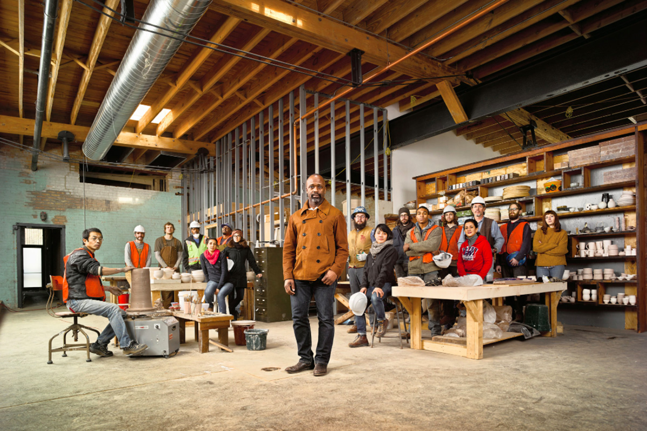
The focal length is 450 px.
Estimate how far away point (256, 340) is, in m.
4.938
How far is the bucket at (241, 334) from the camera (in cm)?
525.4
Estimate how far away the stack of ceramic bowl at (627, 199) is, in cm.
625.8
